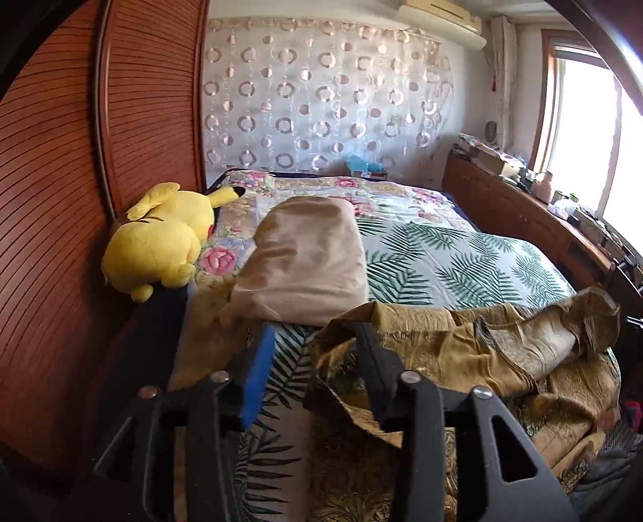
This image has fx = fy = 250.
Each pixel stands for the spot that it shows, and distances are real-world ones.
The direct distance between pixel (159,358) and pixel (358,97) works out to 2.16 metres.
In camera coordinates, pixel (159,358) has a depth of 0.43 metres.
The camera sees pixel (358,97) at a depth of 1.68 metres.
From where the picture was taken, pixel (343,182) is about 1.41 metres away.
